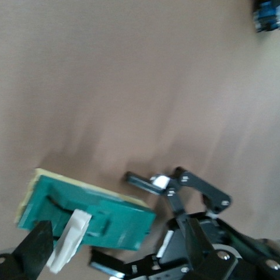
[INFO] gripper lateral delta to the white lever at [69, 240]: 32 mm left
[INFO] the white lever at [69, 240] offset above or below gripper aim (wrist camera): 3 mm down
